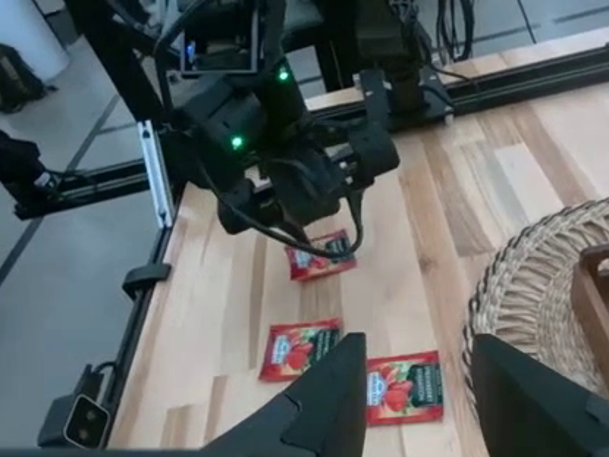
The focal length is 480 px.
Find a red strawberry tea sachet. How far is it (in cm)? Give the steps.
Pixel: (404, 376)
Edge pixels: (400, 355), (406, 423)
Size in pixels = sqrt((406 - 400)^2 + (423 - 355)^2) = 68 px
Physical size ≈ 6.3 cm
Depth = focal length * physical size / size in pixels = 480 * 6.3 / 68 = 44.5 cm
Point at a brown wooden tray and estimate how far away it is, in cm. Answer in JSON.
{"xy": [599, 281], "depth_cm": 41.1}
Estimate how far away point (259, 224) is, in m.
0.444
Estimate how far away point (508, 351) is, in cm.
9.4
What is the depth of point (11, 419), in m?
1.585
